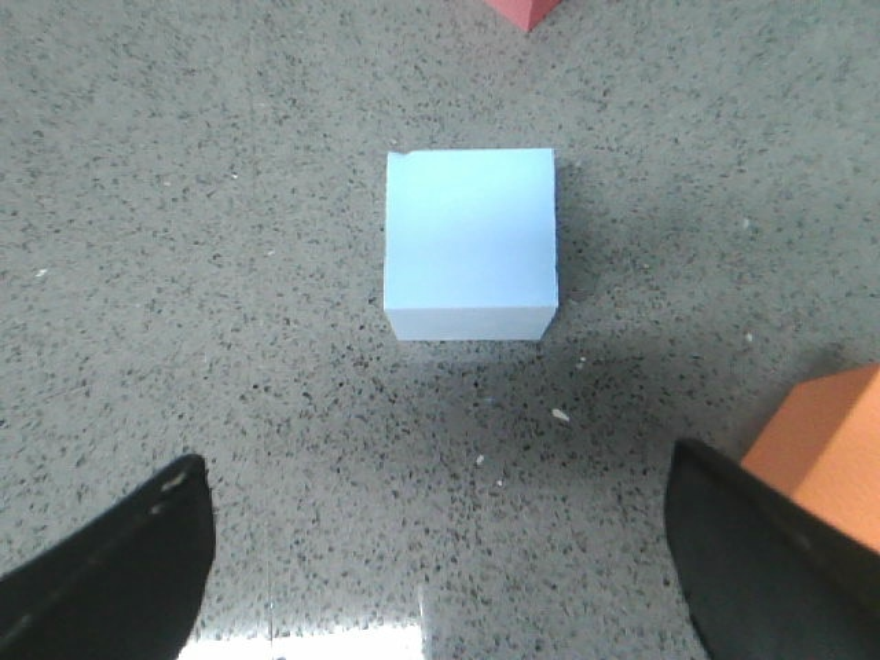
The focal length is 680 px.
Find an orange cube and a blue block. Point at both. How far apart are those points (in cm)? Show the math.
Orange cube: pixel (817, 450), depth ≈ 22.0 cm
Blue block: pixel (469, 213), depth ≈ 24.3 cm
Offset in the image plane ≈ 13.7 cm
Depth offset = 24.3 - 22.0 = 2.3 cm
Total distance = √(offset in the image plane² + depth offset²) = √(13.7² + 2.3²) = 13.9 cm
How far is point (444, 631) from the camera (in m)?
0.26
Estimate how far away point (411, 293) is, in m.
0.24
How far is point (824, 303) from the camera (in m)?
0.29
